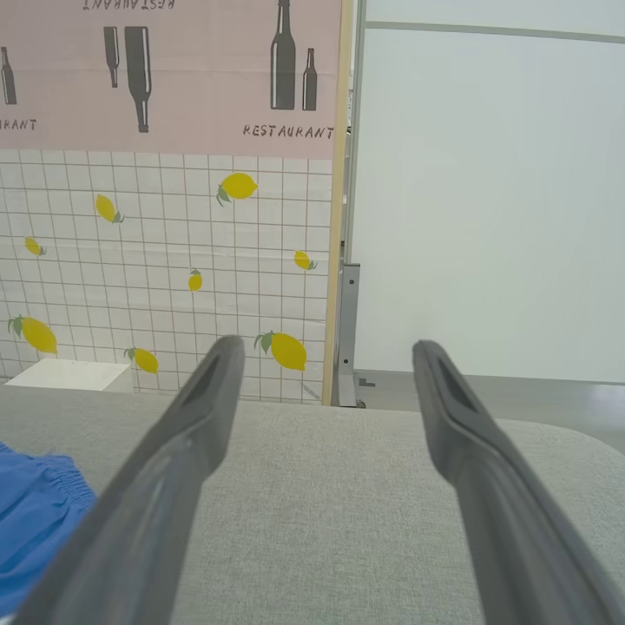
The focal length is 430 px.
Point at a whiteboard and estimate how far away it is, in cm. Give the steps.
Location: (601, 179)
Opposite edges: (598, 381), (617, 44)
Apparent span = √((617 - 598)² + (381 - 44)²) = 338 px
Real span ≈ 76.7 cm
Depth = focal length × real span / apparent span = 430 × 76.7 / 338 = 97.6 cm
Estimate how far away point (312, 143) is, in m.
0.818
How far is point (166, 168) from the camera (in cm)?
84.9
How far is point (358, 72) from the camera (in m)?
0.889
